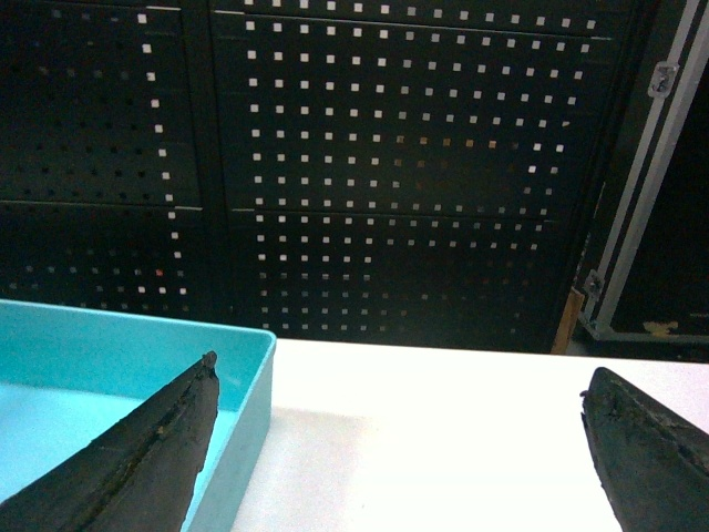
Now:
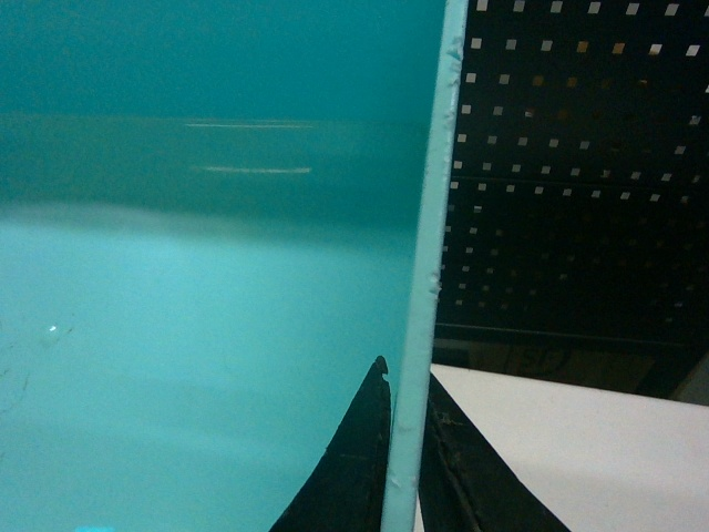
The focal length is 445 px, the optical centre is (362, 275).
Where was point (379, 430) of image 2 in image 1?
on the gripper
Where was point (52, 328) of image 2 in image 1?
out of view
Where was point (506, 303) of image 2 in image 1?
[385, 313]
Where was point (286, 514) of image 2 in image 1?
on the gripper
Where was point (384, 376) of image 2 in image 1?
on the gripper
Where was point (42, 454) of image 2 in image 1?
out of view
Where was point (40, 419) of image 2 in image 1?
out of view
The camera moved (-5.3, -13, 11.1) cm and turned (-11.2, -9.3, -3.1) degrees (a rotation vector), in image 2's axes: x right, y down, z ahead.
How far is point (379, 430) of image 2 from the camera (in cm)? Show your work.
In image 1: it moves with the camera, so can't triangulate
Depth ≈ 7.6 cm
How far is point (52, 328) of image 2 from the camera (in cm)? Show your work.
In image 1: out of view, so can't triangulate
Depth ≈ 18.4 cm
